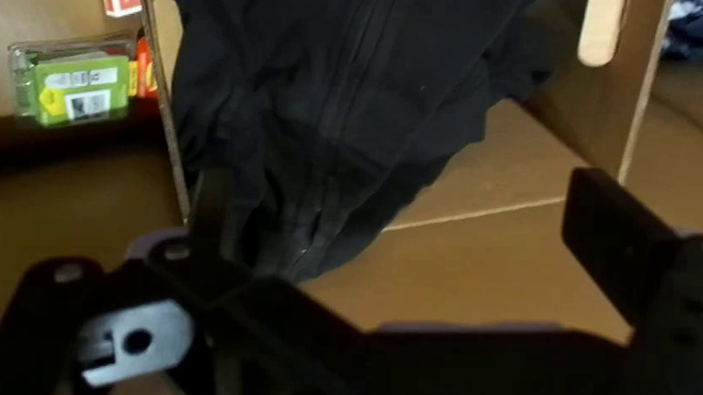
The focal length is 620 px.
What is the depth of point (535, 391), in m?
0.084
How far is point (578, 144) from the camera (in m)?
0.604
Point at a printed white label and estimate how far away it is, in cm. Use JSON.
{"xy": [85, 104], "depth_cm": 65.2}
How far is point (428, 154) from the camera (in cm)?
54.4
